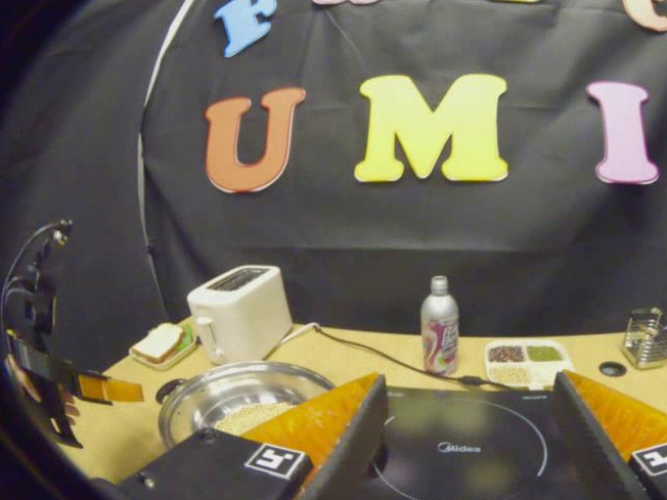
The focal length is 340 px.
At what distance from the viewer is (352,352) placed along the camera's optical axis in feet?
2.123

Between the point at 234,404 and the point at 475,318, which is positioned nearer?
the point at 234,404

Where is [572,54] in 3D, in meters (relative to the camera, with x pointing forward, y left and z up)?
(0.512, -0.513, 0.568)

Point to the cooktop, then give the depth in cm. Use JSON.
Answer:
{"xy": [461, 468], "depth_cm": 25.4}

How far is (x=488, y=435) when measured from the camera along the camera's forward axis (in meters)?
0.300

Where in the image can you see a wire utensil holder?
(648, 338)

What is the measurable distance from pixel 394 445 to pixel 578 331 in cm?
62.2

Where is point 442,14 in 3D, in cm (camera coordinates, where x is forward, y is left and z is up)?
(63.3, -20.1, 71.2)

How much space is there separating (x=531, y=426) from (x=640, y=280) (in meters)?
0.585

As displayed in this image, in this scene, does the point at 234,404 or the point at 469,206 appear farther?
the point at 469,206

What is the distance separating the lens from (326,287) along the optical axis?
2.763ft

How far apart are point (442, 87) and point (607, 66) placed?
43.6 cm

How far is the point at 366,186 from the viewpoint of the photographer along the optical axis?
767 millimetres

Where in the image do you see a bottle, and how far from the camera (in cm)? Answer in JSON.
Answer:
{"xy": [439, 326], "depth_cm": 50.6}

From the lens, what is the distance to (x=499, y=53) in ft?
1.957

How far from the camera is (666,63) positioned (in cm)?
37.7

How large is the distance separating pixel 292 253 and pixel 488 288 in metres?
0.501

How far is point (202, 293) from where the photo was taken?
592mm

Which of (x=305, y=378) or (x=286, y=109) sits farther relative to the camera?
(x=286, y=109)

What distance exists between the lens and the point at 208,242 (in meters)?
0.911

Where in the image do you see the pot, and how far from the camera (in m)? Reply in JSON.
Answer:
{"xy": [241, 396], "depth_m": 0.452}
